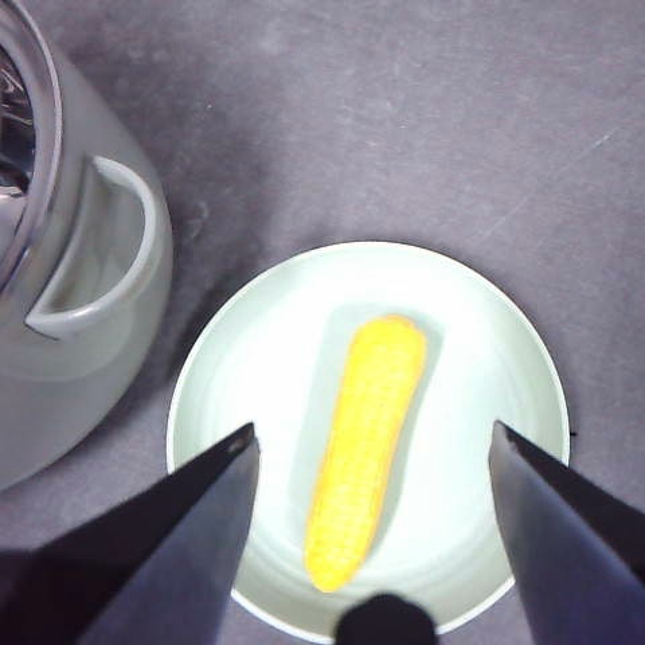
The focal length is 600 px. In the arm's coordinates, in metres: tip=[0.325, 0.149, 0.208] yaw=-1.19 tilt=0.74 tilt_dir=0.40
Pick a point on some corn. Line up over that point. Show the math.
Corn: pixel (367, 442)
Where the gripper would land: (377, 498)
Error right in the picture ≈ -0.005 m
Error up in the picture ≈ 0.026 m
Picture right, in the arm's axes = (cos(yaw), sin(yaw)) = (cos(-1.19), sin(-1.19)) = (0.372, -0.928)
Picture up, in the arm's axes = (-sin(yaw), cos(yaw)) = (0.928, 0.372)
Move = error right × picture right + error up × picture up = -0.005 × (0.372, -0.928) + 0.026 × (0.928, 0.372) = (0.022, 0.014) m
Target = tip + move = (0.325, 0.149) + (0.022, 0.014) = (0.347, 0.163) m
Distance to move = √(0.022² + 0.014²) = 0.026 m
Lined up before the move (within 0.02 m)? 0.026 ≥ 0.02, so no
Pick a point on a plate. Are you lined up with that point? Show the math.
Plate: pixel (512, 362)
Where the gripper would land: (377, 498)
Error right in the picture ≈ 0.071 m
Error up in the picture ≈ 0.073 m
Picture right, in the arm's axes = (cos(yaw), sin(yaw)) = (cos(-1.19), sin(-1.19)) = (0.372, -0.928)
Picture up, in the arm's axes = (-sin(yaw), cos(yaw)) = (0.928, 0.372)
Move = error right × picture right + error up × picture up = 0.071 × (0.372, -0.928) + 0.073 × (0.928, 0.372) = (0.094, -0.039) m
Target = tip + move = (0.325, 0.149) + (0.094, -0.039) = (0.419, 0.110) m
Distance to move = √(0.094² + (-0.039)²) = 0.102 m
Lined up (within 0.02 m)? 0.102 ≥ 0.02, so no
